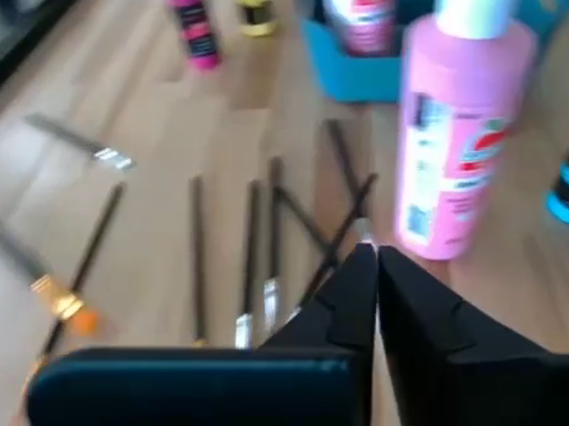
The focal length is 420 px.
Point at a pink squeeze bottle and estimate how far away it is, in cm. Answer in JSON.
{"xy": [457, 119], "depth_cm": 17.0}
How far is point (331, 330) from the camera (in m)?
0.063
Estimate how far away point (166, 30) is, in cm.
45.8
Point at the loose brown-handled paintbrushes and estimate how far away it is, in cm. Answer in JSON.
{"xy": [251, 247], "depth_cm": 26.6}
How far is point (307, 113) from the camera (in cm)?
35.1
